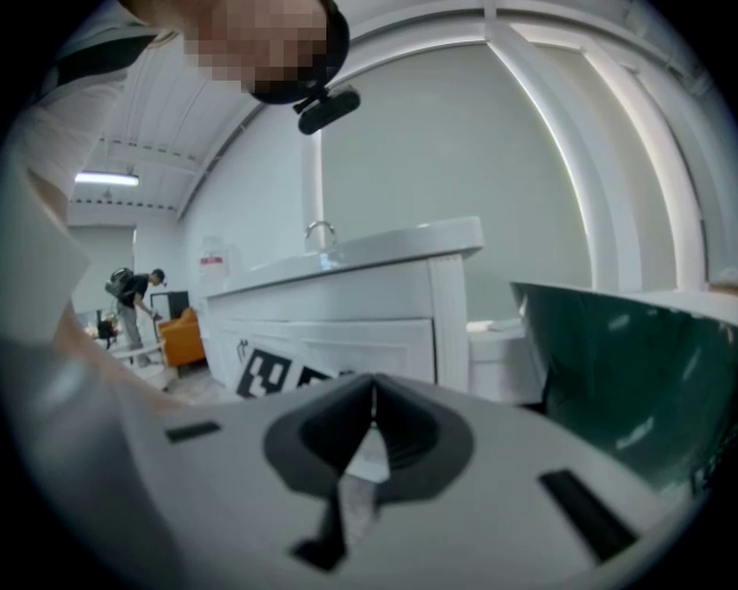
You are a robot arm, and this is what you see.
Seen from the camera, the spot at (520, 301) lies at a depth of 33.5 centimeters.
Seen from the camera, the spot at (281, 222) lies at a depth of 100.5 centimeters.
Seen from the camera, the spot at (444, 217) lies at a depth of 80.1 centimeters.
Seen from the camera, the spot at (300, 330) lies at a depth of 34.7 centimeters.
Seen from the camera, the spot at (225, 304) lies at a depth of 50.7 centimeters.
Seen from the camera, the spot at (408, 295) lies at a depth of 27.3 centimeters.
